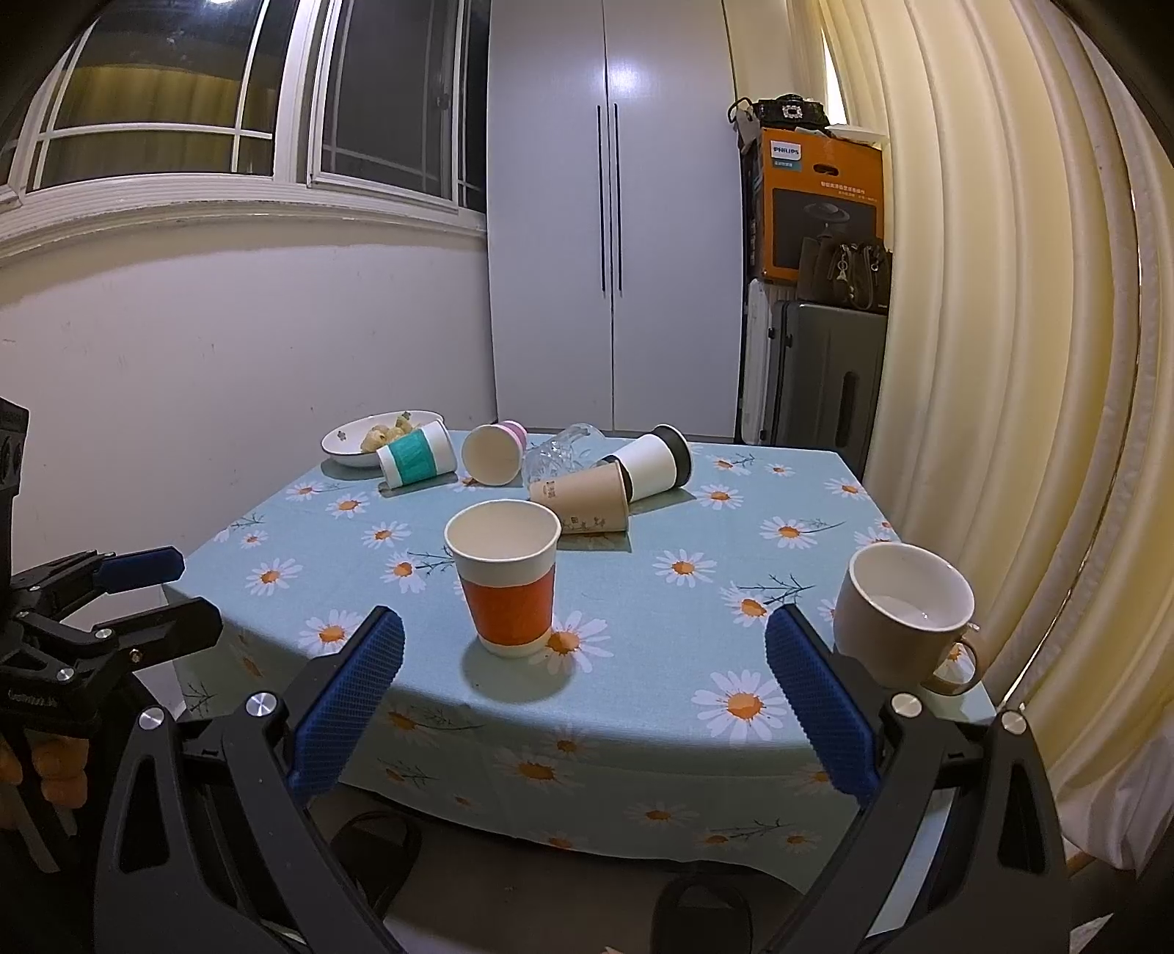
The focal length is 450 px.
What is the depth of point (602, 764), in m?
0.250
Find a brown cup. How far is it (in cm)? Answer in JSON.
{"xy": [588, 496], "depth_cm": 41.2}
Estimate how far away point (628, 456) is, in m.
0.481
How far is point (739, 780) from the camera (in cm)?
22.9
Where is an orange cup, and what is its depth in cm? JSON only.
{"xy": [511, 584], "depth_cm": 26.1}
